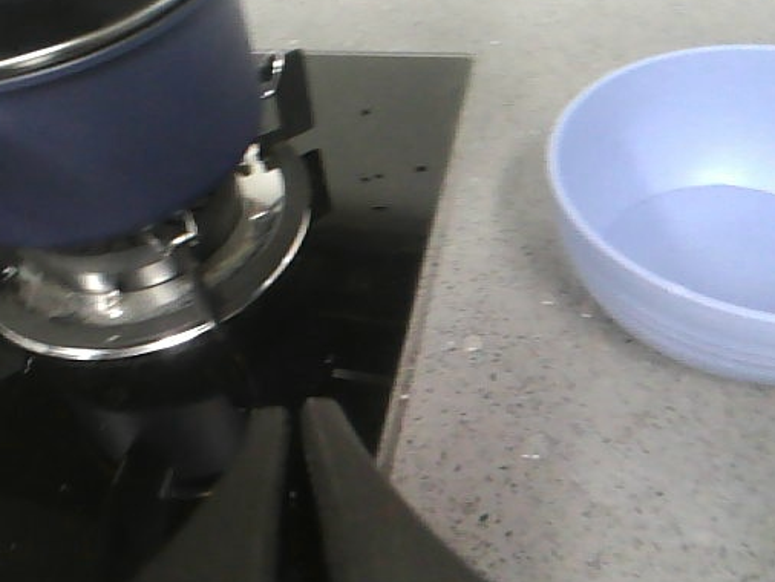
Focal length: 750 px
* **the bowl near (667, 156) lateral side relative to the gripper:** right
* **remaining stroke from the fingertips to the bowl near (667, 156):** 22 cm
